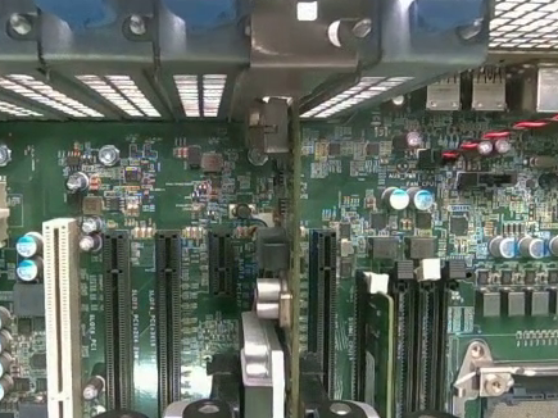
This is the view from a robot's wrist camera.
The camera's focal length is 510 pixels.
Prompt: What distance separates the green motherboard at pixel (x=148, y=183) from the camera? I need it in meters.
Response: Approximately 0.197m

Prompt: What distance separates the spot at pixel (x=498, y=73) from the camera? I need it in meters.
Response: Approximately 0.195m

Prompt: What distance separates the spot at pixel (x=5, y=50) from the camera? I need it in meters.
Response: Approximately 0.087m

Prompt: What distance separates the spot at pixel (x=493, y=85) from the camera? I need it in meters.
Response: Approximately 0.196m

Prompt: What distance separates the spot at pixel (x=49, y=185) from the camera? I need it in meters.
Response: Approximately 0.192m

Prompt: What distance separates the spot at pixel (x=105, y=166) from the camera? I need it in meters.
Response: Approximately 0.195m

